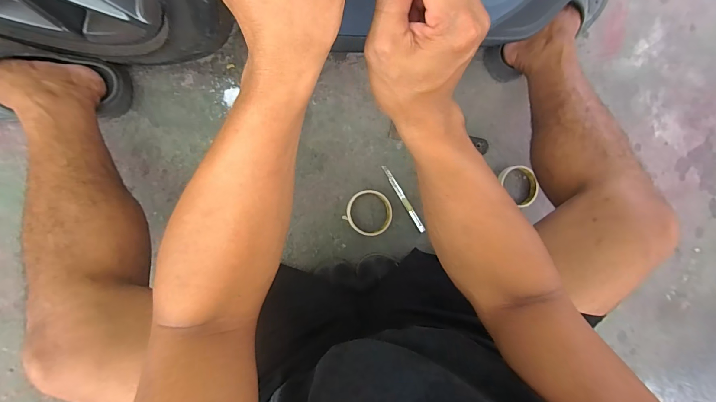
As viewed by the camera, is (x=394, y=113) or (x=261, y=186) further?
(x=394, y=113)

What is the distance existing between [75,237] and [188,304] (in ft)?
0.91

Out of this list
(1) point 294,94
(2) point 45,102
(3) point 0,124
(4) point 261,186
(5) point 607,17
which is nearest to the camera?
(1) point 294,94

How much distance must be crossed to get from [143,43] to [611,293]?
699 mm

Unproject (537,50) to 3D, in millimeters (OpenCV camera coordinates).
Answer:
(325, -272, 613)

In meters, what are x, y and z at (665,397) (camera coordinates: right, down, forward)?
(0.724, 0.465, 0.800)

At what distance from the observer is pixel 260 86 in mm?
208

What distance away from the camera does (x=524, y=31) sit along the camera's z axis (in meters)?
0.50

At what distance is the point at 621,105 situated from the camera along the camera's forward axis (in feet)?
2.50

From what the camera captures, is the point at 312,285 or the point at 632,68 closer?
the point at 312,285

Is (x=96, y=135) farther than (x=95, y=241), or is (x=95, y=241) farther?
(x=96, y=135)

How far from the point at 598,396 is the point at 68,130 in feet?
2.12

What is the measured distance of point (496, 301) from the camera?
12.80 inches

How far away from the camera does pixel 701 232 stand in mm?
820

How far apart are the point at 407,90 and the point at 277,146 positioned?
10.1 centimetres

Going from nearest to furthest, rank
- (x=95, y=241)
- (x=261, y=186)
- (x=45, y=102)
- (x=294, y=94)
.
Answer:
(x=294, y=94) < (x=261, y=186) < (x=95, y=241) < (x=45, y=102)

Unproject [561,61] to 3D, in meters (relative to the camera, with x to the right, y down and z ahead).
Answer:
(0.348, -0.240, 0.581)

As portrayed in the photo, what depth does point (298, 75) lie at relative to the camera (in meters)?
0.21

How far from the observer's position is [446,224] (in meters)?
0.31

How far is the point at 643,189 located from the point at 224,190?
1.732 ft

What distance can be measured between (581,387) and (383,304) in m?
0.41

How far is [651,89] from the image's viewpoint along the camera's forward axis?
77.0cm

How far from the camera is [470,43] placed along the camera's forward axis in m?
0.21
